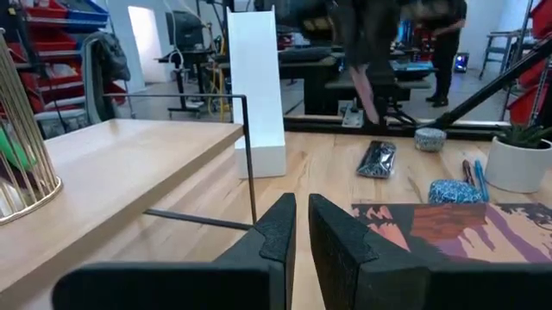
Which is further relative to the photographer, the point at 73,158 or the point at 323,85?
the point at 323,85

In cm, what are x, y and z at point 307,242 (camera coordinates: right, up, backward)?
(3.6, -10.6, -34.8)

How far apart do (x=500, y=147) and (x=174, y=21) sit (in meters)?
3.807

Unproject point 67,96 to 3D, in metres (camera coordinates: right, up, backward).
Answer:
(-2.466, 0.722, -3.232)

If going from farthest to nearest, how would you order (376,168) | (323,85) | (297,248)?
(323,85)
(376,168)
(297,248)

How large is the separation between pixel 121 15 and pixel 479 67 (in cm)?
522.4

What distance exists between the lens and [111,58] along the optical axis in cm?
160.5

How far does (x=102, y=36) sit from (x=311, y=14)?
63.67 inches

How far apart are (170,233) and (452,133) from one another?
26.10 inches

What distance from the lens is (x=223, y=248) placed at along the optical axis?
1.135 ft

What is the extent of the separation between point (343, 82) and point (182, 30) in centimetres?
320.2

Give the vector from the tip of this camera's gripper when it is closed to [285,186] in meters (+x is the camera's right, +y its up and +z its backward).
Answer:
(0.003, -0.032, -0.387)

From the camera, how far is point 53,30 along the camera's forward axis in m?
3.046

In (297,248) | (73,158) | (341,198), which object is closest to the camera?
(73,158)

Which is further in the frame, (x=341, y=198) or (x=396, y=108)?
(x=396, y=108)

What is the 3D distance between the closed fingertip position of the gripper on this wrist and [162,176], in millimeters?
137

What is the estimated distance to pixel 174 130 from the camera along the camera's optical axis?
12.52 inches

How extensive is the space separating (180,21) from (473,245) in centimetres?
396.2

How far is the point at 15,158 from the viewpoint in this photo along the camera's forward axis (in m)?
0.172

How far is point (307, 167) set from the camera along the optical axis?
566 mm

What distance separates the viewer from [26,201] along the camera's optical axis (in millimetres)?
173

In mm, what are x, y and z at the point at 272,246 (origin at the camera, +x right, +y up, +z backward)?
(-1, -20, -64)

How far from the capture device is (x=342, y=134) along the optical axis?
73.5 cm

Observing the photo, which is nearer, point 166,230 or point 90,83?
point 166,230

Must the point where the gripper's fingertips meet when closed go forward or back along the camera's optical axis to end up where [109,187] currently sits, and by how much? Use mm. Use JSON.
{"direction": "forward", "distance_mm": 87}

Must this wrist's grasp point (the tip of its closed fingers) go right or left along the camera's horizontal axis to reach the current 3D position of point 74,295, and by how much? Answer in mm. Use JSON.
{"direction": "left", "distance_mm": 36}

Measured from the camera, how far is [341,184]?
486 millimetres
